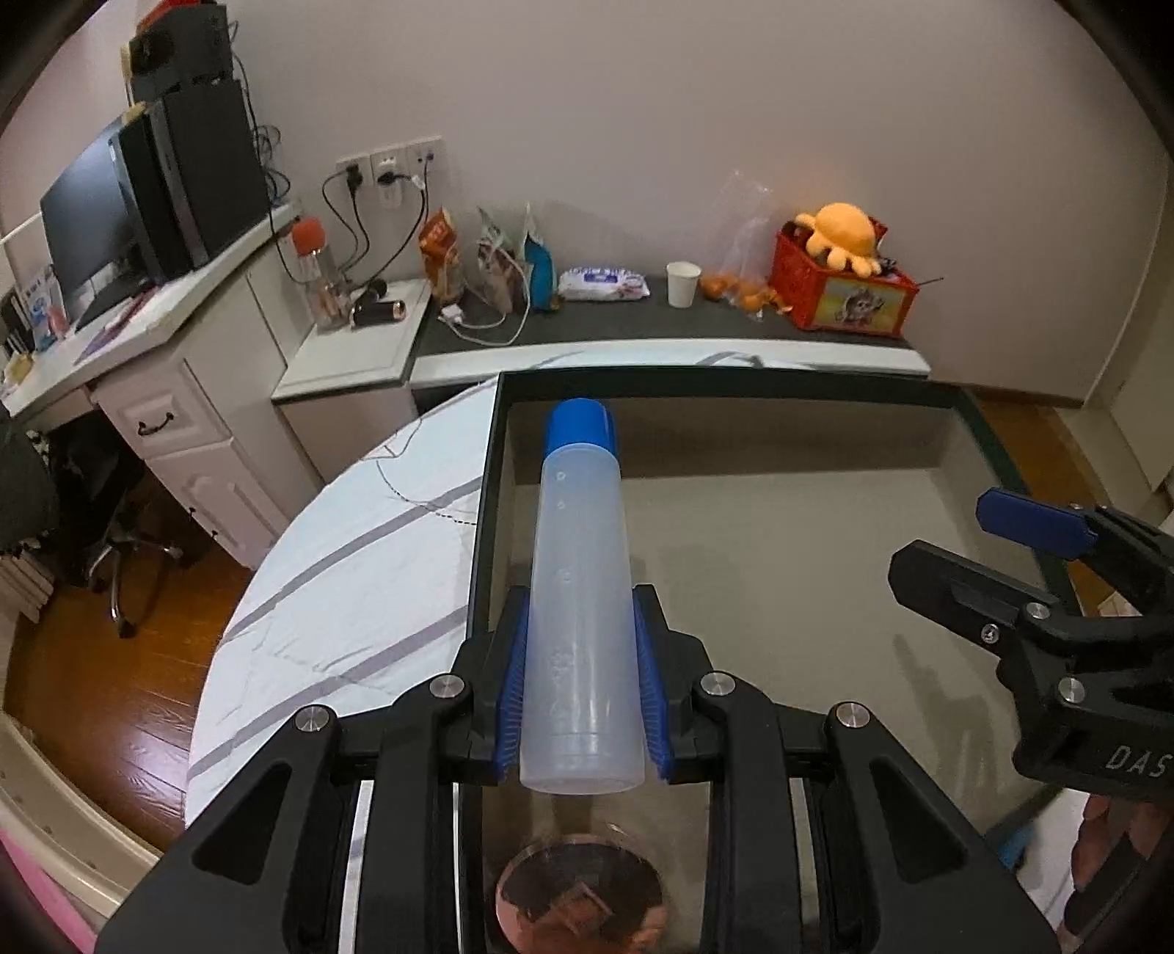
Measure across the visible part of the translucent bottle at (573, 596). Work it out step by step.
Actual span ≈ 2.4 cm
Edge pixels: (530, 596), (631, 596)
Apparent span = 631 − 530 = 101 px
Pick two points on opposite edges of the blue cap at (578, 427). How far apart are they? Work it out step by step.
Actual span ≈ 2.3 cm
Edge pixels: (547, 427), (613, 427)
Apparent span = 613 − 547 = 66 px
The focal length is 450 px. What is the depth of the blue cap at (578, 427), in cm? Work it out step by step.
Depth = focal length × actual span / apparent span = 450 × 2.3 / 66 = 15.7 cm
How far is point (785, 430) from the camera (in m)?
0.222
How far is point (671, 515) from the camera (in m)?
0.214
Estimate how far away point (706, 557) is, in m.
0.200
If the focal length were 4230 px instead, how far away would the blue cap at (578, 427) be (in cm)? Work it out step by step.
Depth = focal length × actual span / apparent span = 4230 × 2.3 / 66 = 147.4 cm
